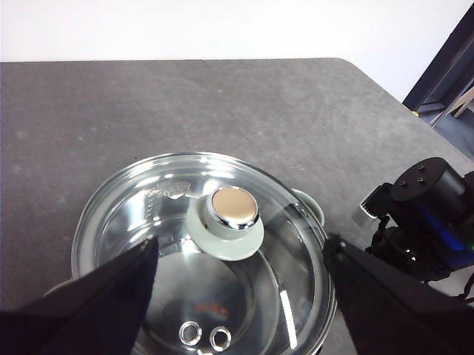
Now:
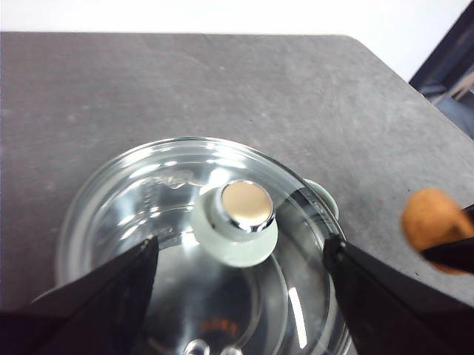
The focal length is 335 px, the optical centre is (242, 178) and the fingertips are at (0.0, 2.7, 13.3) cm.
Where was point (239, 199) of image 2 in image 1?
[228, 202]
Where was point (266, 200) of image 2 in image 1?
[251, 202]
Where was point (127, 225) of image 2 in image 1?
[132, 231]
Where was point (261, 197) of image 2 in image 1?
[247, 200]
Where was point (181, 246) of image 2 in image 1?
[181, 253]
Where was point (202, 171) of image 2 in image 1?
[197, 183]
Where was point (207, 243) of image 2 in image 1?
[201, 242]
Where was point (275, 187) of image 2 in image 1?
[262, 194]
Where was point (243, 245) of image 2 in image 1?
[233, 242]
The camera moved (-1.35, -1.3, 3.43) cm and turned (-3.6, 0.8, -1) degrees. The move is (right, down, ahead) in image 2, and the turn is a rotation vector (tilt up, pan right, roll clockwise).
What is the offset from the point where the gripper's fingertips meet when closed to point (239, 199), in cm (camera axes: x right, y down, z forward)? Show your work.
Match in image 1: (228, 202)
Lens distortion: small
Without the rotation = (228, 202) rotated by (3.6, -0.8, 1) degrees = (223, 181)
Parallax in y = 181 − 199 = -18 px
Pixels from centre = 181 − 178 = 3 px
Depth = (focal length × move down − pixels from centre × move ahead) / parallax = (335 × (-1.3) − 3 × 3.43) / (-18) = (-435.5 − 10.29) / (-18) = -445.79 / (-18) = 24.8 cm
Right of the camera = (x − centre x) × depth / focal length = (239 − 242) × 24.8 / 335 = -0.2 cm
Down from the camera = (y − centre y) × depth / focal length = (199 − 178) × 24.8 / 335 = 1.6 cm
From the fingertips = (right, down, depth) − fingertips = (-0.2, 1.6, 24.8) − (0.0, 2.7, 13.3) = (-0.2, -1.1, 11.5) cm
Is that point where the fingertips would close? no
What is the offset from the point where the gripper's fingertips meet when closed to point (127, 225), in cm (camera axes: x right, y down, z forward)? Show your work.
Match in image 1: (132, 231)
Lens distortion: small
Without the rotation = (132, 231) rotated by (3.6, -0.8, 1) degrees = (127, 208)
Parallax in y = 208 − 225 = -17 px
Pixels from centre = 208 − 178 = 30 px
Depth = (focal length × move down − pixels from centre × move ahead) / parallax = (335 × (-1.3) − 30 × 3.43) / (-17) = (-435.5 − 102.9) / (-17) = -538.4 / (-17) = 31.7 cm
Right of the camera = (x − centre x) × depth / focal length = (127 − 242) × 31.7 / 335 = -10.9 cm
Down from the camera = (y − centre y) × depth / focal length = (225 − 178) × 31.7 / 335 = 4.4 cm
From the fingertips = (right, down, depth) − fingertips = (-10.9, 4.4, 31.7) − (0.0, 2.7, 13.3) = (-10.9, 1.7, 18.4) cm
Is that point where the fingertips would close? no
